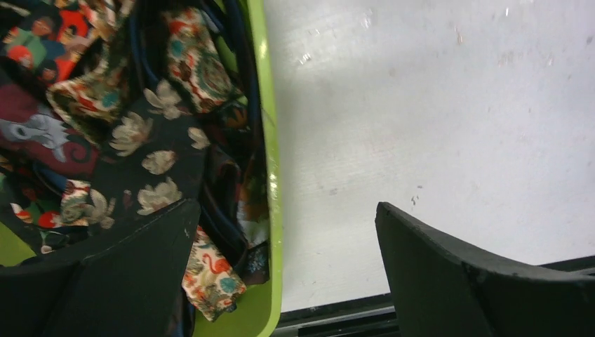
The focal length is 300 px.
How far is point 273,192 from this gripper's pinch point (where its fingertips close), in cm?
7.8

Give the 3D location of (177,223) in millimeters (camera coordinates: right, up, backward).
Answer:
(-49, -21, -124)

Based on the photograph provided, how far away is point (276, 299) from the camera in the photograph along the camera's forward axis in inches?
10.28

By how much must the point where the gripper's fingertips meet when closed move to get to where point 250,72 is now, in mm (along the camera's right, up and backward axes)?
(-27, 88, -66)

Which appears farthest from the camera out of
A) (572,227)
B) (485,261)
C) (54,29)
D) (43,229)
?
(572,227)

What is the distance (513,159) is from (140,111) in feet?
1.109

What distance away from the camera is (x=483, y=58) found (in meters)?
0.266

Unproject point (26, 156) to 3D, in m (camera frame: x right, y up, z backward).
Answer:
(-0.210, 0.013, -0.234)

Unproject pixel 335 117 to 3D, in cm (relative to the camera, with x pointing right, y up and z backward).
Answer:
(3.8, 5.2, -28.9)

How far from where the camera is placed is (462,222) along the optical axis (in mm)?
316

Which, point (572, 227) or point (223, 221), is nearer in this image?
point (223, 221)

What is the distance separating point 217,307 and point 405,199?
8.11 inches

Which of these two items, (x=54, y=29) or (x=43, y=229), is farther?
(x=43, y=229)

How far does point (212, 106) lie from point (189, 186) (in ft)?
0.236

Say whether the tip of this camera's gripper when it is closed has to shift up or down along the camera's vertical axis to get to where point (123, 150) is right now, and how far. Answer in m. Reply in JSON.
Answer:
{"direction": "up", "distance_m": 0.033}

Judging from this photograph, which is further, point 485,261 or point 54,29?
point 54,29

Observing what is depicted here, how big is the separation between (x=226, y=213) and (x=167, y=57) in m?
0.135

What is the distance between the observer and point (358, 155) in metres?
0.299

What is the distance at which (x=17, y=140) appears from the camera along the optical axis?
0.223 metres

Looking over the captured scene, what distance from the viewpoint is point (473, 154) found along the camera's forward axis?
0.293 metres

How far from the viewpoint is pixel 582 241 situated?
1.037 feet

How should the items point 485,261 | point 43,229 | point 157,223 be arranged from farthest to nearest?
point 43,229 > point 157,223 > point 485,261

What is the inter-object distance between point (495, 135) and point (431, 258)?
0.258 meters

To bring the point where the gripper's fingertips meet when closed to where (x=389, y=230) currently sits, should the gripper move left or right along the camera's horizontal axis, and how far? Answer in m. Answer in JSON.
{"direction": "right", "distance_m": 0.044}

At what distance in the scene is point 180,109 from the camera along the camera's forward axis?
0.224 m

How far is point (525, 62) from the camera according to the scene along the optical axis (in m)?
0.265

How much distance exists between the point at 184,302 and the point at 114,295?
22.7 centimetres
